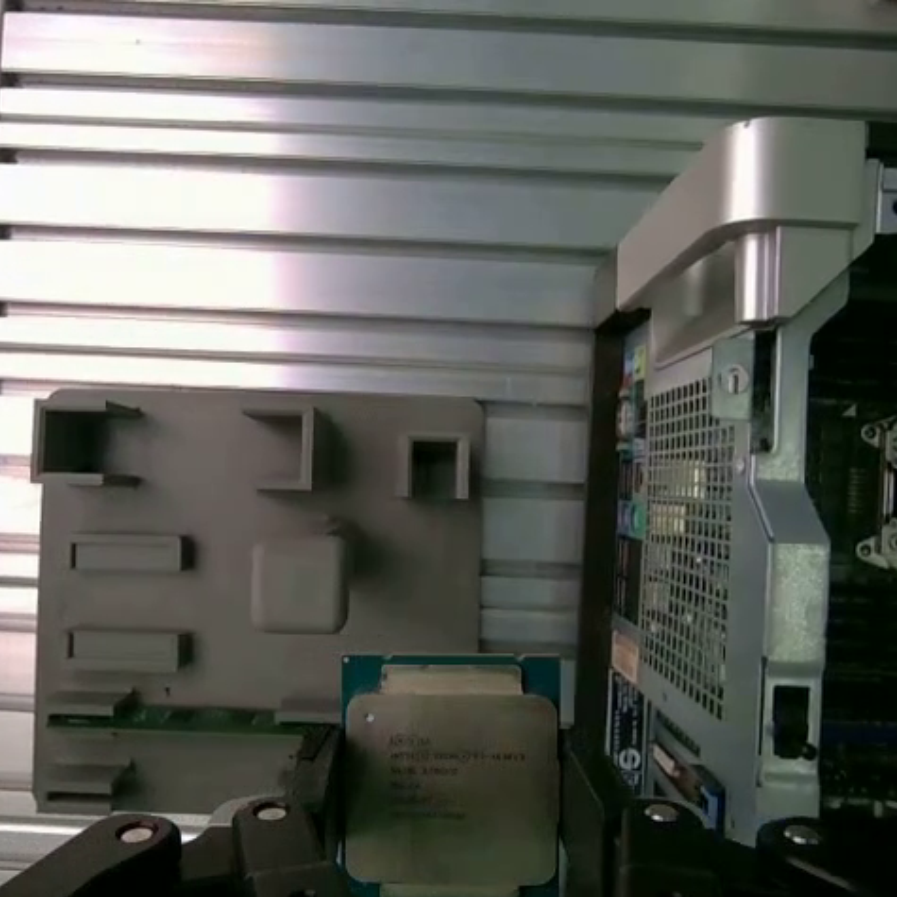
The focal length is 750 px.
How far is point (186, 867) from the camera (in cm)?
10.5
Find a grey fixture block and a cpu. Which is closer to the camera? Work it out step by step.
Grey fixture block: pixel (259, 569), depth ~ 23.0 cm
Cpu: pixel (450, 775), depth ~ 14.9 cm
Comparison: 14.9 < 23.0
Answer: cpu
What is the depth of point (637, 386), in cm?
33.5
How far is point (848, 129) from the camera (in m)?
0.20
